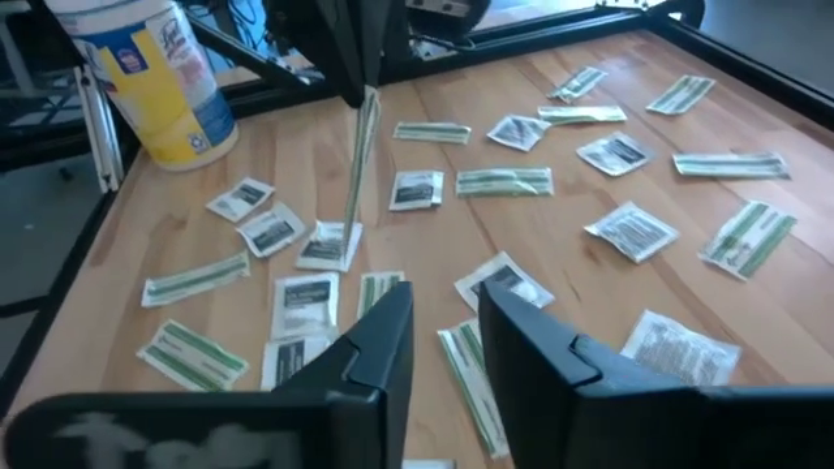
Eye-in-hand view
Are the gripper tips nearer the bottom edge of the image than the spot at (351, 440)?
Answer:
no
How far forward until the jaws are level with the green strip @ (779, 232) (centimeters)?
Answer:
20.5 centimeters
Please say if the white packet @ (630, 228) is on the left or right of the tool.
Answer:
right
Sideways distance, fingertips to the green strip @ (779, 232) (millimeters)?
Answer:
267 millimeters right
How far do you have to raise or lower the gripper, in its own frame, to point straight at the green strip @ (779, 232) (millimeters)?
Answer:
58 millimeters down
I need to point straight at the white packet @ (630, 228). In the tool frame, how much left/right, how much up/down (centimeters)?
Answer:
16.4 centimeters right, 6.4 centimeters down
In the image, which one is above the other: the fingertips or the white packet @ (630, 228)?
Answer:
the white packet @ (630, 228)
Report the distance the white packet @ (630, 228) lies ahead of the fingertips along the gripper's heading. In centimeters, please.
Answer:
22.8 centimeters
